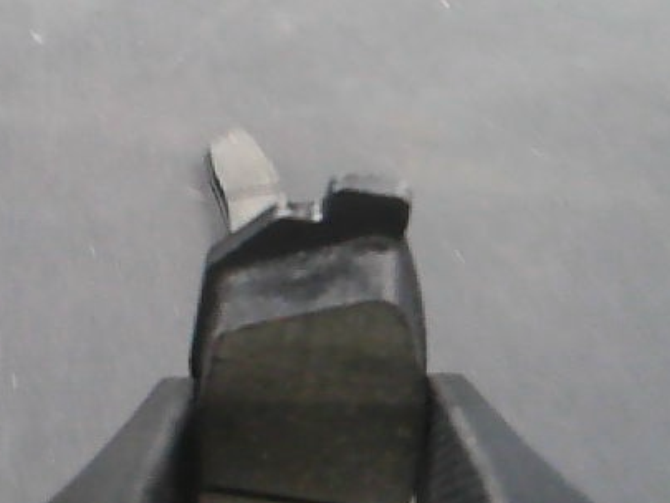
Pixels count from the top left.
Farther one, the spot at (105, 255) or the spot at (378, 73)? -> the spot at (378, 73)
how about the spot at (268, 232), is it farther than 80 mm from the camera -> yes
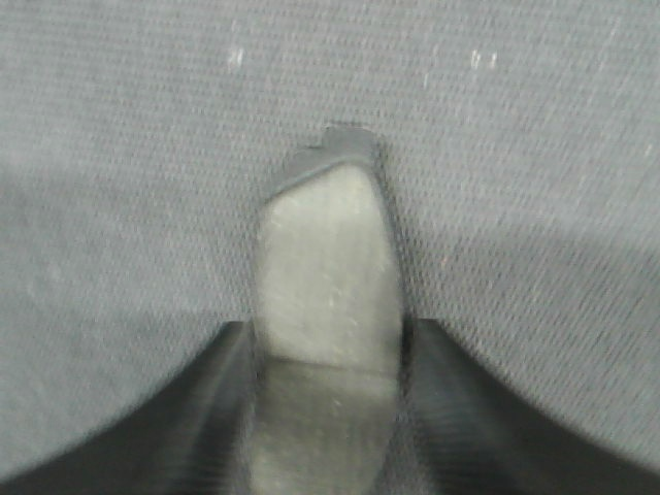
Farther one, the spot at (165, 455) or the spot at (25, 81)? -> the spot at (25, 81)
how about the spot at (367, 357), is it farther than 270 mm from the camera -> no
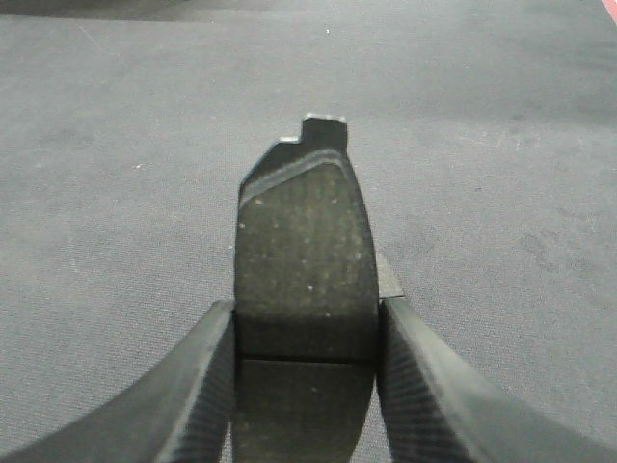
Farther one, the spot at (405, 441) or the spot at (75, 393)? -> the spot at (75, 393)
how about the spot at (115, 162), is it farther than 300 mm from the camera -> yes
